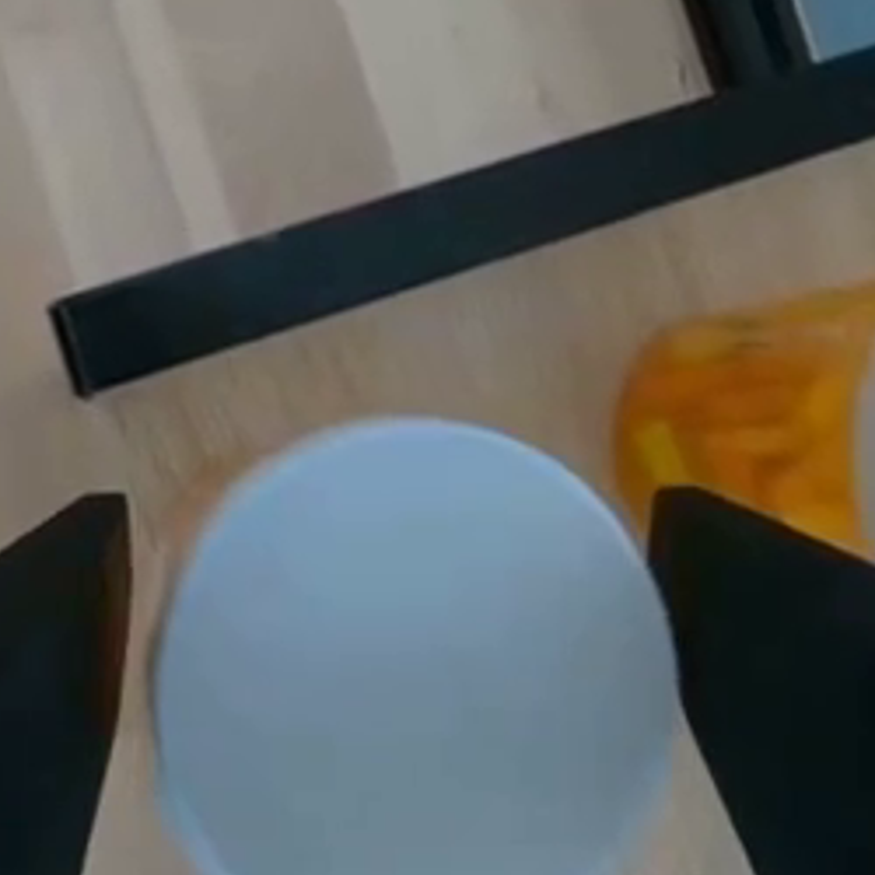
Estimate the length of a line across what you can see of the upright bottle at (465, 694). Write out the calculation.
Physical size ≈ 4.3 cm
Endpoints: (152, 694), (677, 694)
Size in pixels = 677 - 152 = 525 px
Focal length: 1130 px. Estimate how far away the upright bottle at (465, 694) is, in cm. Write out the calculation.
Depth = focal length × physical size / size in pixels = 1130 × 4.3 / 525 = 9.3 cm
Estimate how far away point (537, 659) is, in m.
0.092
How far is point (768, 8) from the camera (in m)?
0.316
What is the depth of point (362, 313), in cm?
16.1
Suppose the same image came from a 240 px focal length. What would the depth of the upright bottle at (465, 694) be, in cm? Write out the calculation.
Depth = focal length × physical size / size in pixels = 240 × 4.3 / 525 = 2.0 cm
